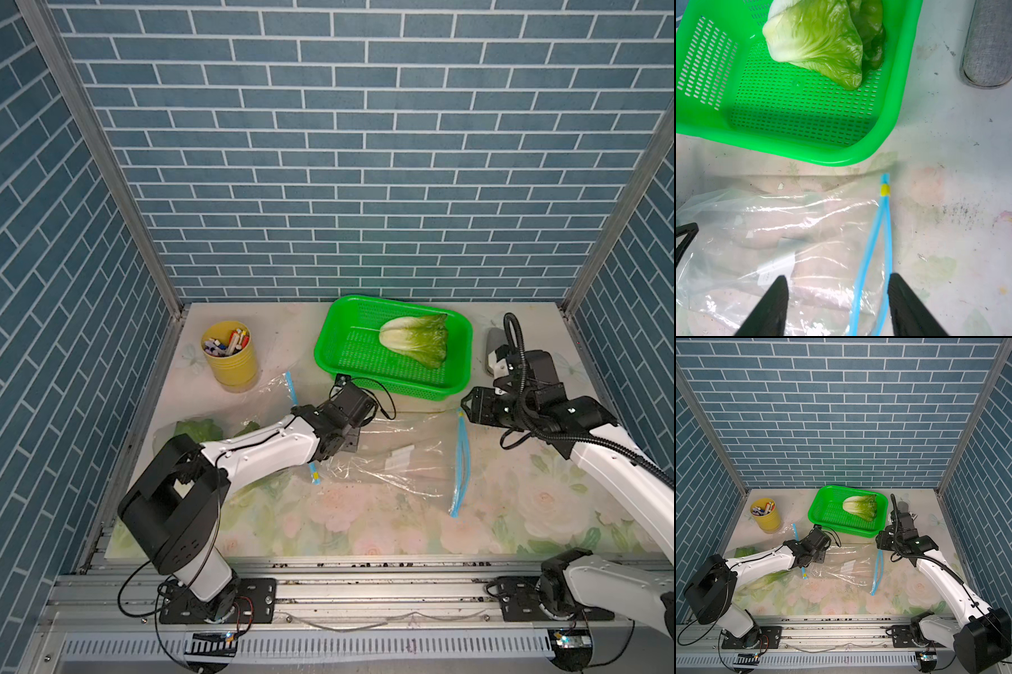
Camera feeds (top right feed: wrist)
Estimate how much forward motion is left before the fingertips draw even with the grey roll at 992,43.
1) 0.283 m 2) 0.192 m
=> 2
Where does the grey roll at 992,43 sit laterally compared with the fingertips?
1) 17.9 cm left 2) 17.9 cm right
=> 2
